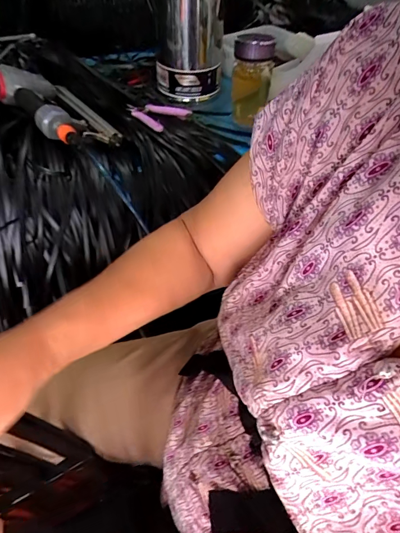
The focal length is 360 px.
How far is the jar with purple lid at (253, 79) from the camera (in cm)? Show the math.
Endpoints: (256, 32), (247, 126)
True span ≈ 18.9 cm
Span in pixels = sqrt((256 - 247)^2 + (126 - 32)^2) = 94 px
Depth = focal length * true span / span in pixels = 360 * 18.9 / 94 = 72.4 cm
